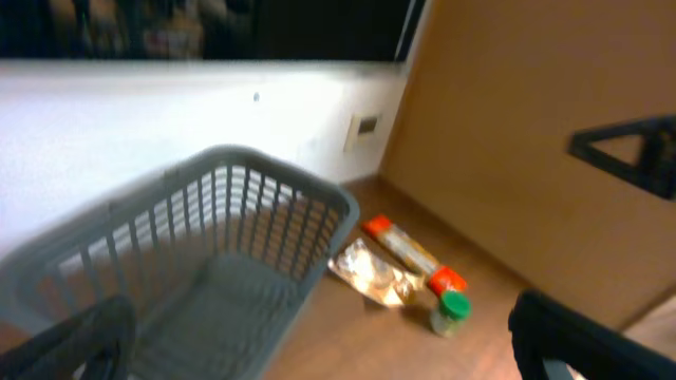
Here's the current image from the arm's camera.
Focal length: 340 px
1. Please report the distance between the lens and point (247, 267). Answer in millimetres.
Around 750 mm
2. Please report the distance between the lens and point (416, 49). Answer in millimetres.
Around 1078 mm
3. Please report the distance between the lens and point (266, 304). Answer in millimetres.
Around 684 mm
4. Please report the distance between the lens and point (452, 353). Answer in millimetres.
Around 728 mm
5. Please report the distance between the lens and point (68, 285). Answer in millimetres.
Around 441 mm
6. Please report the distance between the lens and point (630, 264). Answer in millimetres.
Around 803 mm
